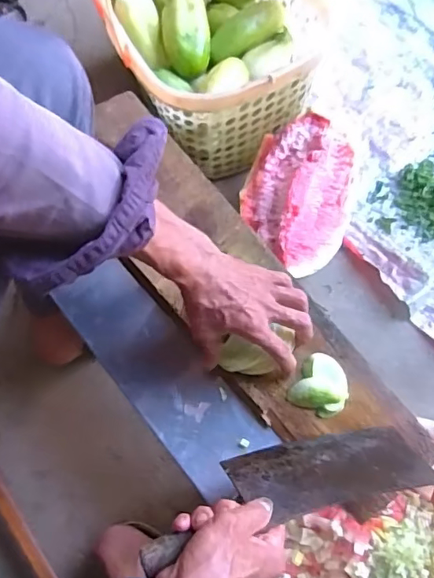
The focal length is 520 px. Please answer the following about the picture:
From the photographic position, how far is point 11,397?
0.841 m

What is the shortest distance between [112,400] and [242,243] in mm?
354

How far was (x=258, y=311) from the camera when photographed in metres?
0.543

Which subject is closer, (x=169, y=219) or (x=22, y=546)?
(x=169, y=219)

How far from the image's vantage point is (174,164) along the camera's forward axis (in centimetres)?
69.9

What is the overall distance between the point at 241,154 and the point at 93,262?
1.818 feet

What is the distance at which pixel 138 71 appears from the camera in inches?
30.45

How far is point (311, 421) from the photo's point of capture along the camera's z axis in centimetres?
58.2

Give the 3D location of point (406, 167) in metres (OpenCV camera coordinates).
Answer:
(0.335, -0.207, 0.947)

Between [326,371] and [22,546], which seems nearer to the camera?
[326,371]

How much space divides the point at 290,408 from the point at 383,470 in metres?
0.135

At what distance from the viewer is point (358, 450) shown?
1.720 feet

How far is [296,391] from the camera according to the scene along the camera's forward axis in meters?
0.590

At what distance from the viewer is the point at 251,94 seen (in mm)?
742

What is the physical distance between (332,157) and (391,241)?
0.178 m

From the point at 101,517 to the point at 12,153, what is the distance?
1.969ft

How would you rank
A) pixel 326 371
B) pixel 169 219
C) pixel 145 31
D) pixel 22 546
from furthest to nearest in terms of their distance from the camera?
pixel 145 31, pixel 22 546, pixel 326 371, pixel 169 219

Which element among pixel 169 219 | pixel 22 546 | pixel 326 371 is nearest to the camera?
pixel 169 219

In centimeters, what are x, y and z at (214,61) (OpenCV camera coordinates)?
(-0.3, -35.0, 88.4)

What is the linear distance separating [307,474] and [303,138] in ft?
1.830

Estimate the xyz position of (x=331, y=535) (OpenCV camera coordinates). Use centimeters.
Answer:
(15.8, 34.1, 67.6)

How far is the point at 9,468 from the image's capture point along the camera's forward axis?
78.7 centimetres
